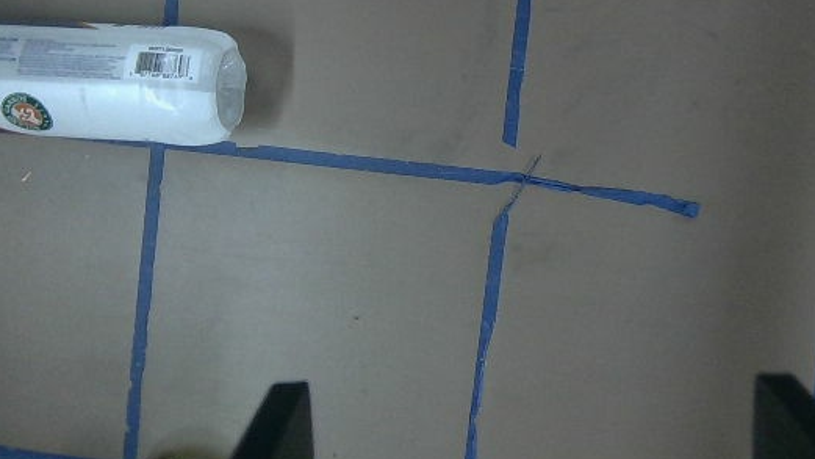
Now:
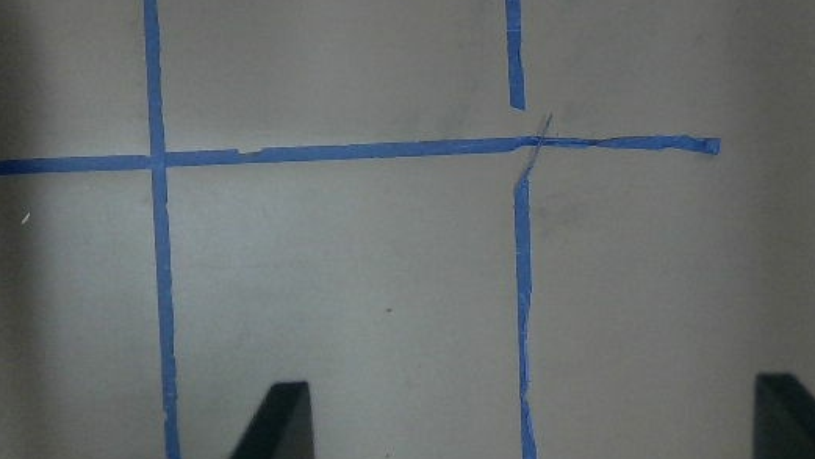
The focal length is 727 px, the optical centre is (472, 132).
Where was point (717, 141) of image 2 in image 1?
[696, 206]
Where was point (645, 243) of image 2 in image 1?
[612, 292]
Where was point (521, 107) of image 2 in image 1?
[512, 144]
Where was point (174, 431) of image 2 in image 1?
[137, 399]
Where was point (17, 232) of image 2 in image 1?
[17, 190]
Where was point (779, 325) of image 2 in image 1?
[729, 390]
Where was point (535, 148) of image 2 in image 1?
[520, 185]
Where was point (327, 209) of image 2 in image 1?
[312, 212]
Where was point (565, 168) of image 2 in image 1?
[546, 209]
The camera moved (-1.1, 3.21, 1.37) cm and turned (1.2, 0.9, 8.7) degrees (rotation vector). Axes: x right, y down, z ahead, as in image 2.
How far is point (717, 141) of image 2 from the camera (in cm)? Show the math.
Match in image 1: (696, 206)
Lens distortion: small
Corrected for the turn = (696, 206) rotated by (-1.2, -0.9, -8.7) degrees = (694, 187)
Disparity in y = 187 − 141 = 46 px
Pixels from centre = 187 − 132 = 55 px
Depth = (focal length × move down − pixels from centre × move ahead) ÷ disparity = (727 × 3.21 − 55 × 1.37) ÷ 46 = (2333.67 − 75.35) ÷ 46 = 2258.32 ÷ 46 = 49.1 cm
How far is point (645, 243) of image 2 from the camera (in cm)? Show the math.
Match in image 1: (612, 292)
Lens distortion: small
Corrected for the turn = (612, 292) rotated by (-1.2, -0.9, -8.7) degrees = (625, 285)
Disparity in y = 285 − 243 = 42 px
Pixels from centre = 285 − 132 = 153 px
Depth = (focal length × move down − pixels from centre × move ahead) ÷ disparity = (727 × 3.21 − 153 × 1.37) ÷ 42 = (2333.67 − 209.61) ÷ 42 = 2124.06 ÷ 42 = 50.6 cm
